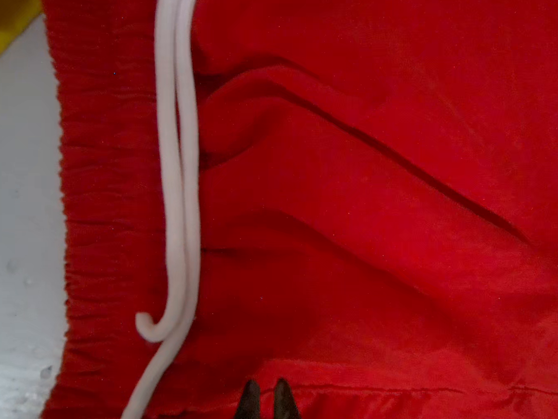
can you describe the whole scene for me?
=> a piece of red cloth with a gathered edge on the left covers most of the view, with white cord lying down over it. a pale surface shows along the left side, with a bit of yellow in the top left corner. the dark tips of the gripper poke in at the bottom.
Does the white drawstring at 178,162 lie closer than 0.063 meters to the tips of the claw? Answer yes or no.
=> no
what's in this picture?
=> a close-up of a wrinkled red garment or cloth with a gathered edge and white cord, seen from above a pair of dark gripper tips.
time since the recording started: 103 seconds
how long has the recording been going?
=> 103 seconds
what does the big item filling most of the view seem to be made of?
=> red woven fabric
